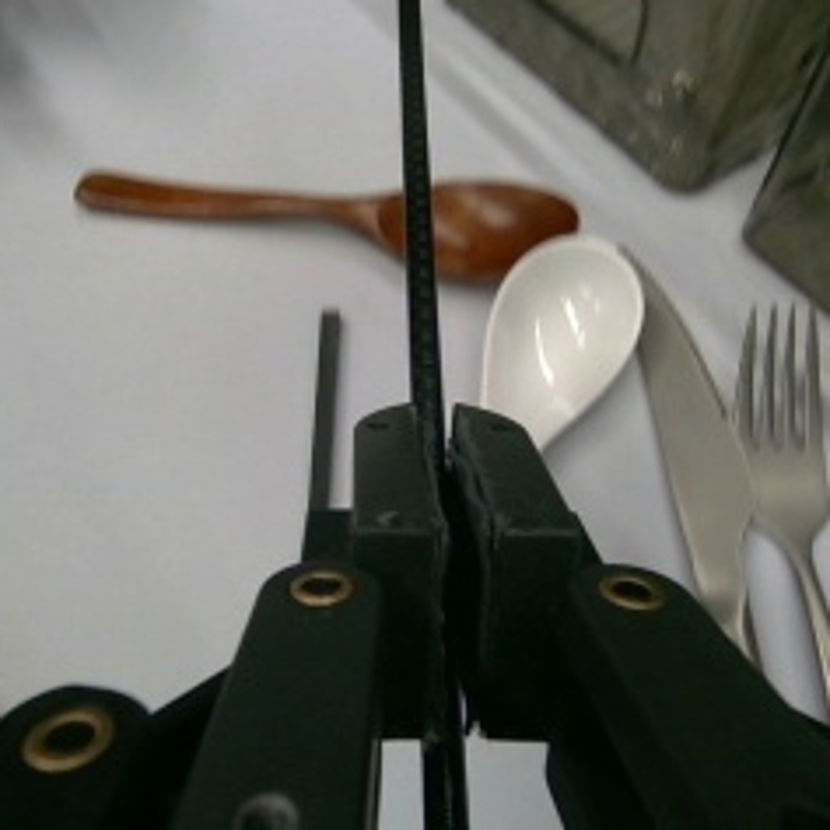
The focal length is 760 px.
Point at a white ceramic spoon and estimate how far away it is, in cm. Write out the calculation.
Position in the image: (565, 309)
Opposite edges: (501, 290), (613, 374)
Apparent span = √((613 - 501)² + (374 - 290)²) = 140 px
True span ≈ 4.1 cm
Depth = focal length × true span / apparent span = 760 × 4.1 / 140 = 22.3 cm
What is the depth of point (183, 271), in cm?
26.6
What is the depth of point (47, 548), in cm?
22.0
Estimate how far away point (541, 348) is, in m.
0.218
